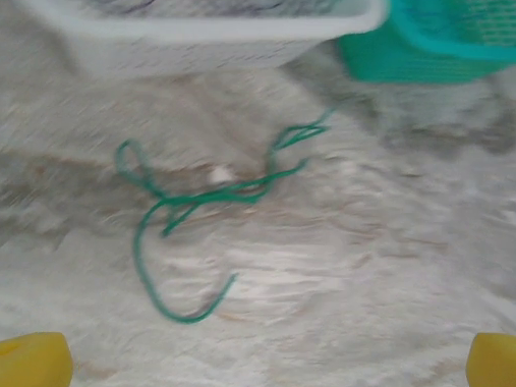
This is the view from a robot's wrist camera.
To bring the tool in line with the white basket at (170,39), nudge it left.
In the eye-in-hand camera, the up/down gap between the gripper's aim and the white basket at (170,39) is two inches up.
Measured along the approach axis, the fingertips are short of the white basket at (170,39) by seven inches.
